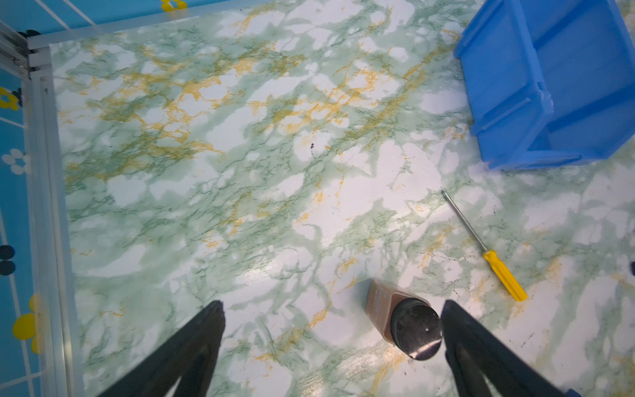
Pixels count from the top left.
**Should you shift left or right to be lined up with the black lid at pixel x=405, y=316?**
right

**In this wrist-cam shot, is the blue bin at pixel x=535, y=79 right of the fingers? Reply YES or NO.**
YES

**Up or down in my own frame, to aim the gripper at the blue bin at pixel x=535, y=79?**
up

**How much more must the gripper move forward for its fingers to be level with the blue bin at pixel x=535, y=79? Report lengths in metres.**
0.218m

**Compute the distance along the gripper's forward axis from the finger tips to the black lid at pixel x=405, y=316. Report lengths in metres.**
0.065m

